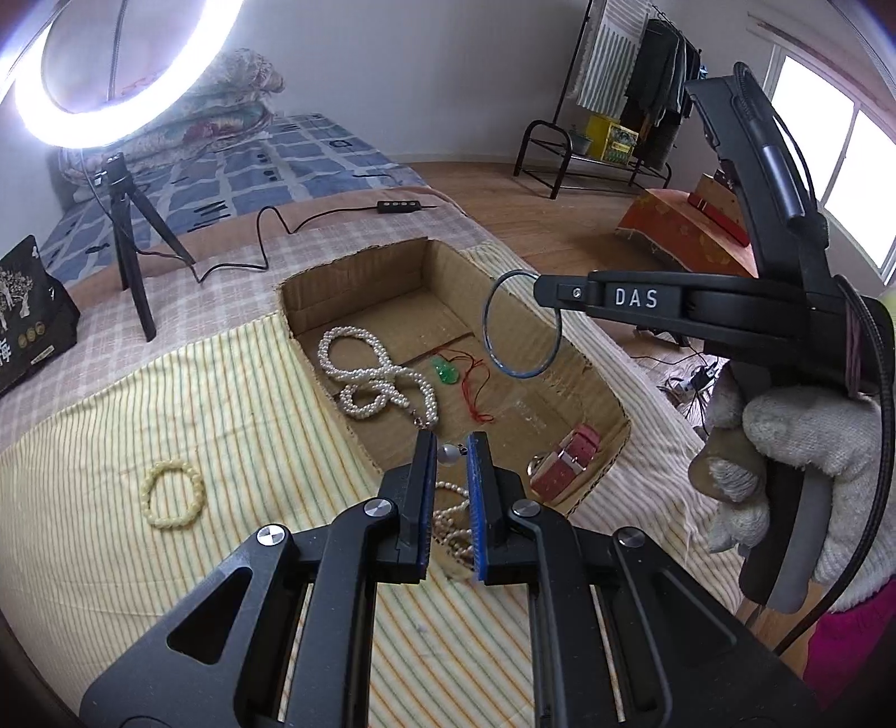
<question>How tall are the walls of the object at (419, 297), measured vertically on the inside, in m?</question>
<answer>about 0.06 m</answer>
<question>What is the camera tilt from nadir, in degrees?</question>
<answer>about 41 degrees</answer>
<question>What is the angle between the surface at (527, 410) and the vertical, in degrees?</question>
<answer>about 89 degrees</answer>
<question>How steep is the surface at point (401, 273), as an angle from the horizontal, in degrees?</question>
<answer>about 78 degrees</answer>
